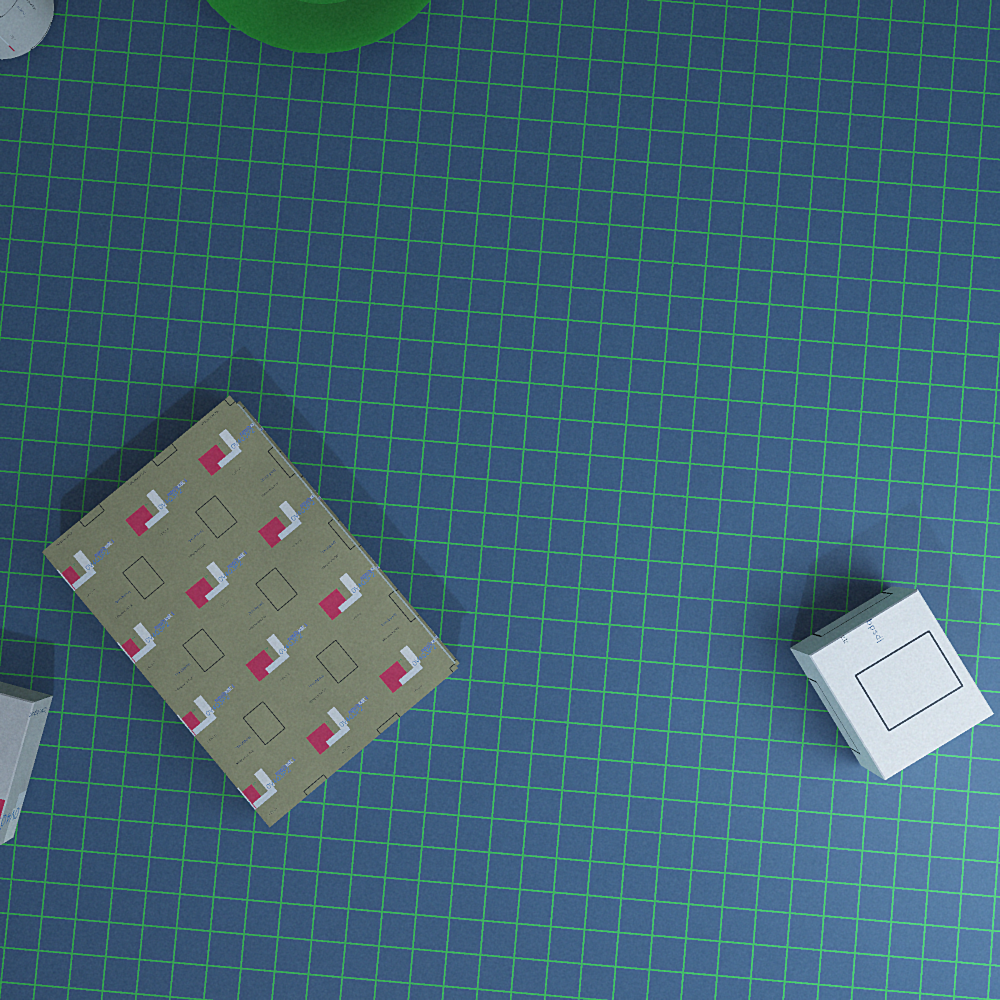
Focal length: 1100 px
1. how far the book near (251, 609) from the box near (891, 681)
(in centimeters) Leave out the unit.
36
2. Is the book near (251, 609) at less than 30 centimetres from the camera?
No.
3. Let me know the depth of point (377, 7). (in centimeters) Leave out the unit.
66
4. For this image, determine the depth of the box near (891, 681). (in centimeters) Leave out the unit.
61
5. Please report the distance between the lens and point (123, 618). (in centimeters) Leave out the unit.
63
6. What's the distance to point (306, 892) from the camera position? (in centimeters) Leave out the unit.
65
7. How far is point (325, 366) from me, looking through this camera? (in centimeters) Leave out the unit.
66
